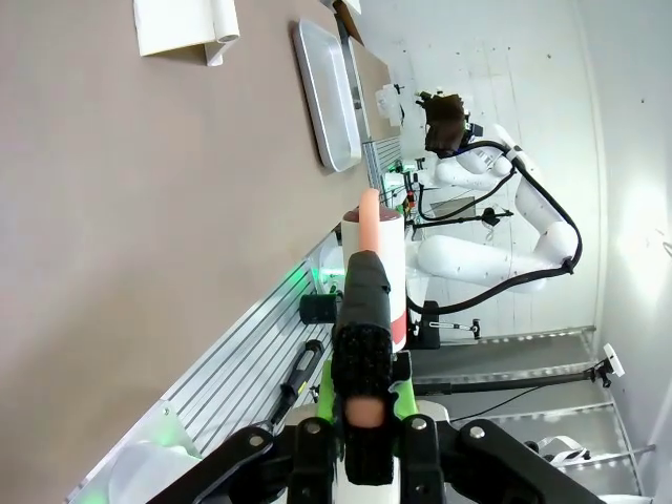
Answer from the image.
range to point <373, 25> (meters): 3.40
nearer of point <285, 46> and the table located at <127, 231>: table located at <127, 231>
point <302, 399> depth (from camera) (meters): 0.87
